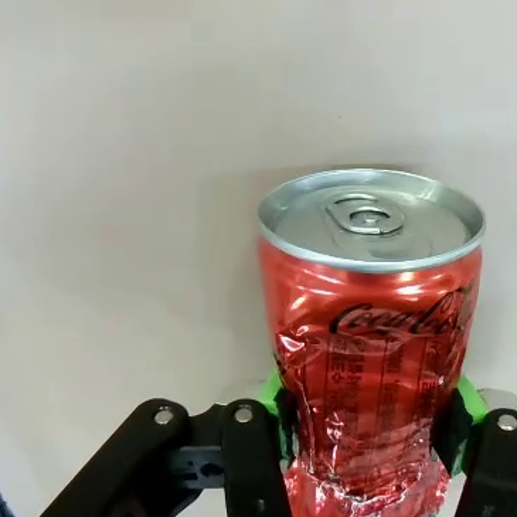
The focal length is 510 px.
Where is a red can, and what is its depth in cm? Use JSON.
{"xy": [368, 339], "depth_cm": 11.1}
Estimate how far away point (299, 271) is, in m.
0.111
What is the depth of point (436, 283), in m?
0.108
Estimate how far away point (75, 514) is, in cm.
7.5
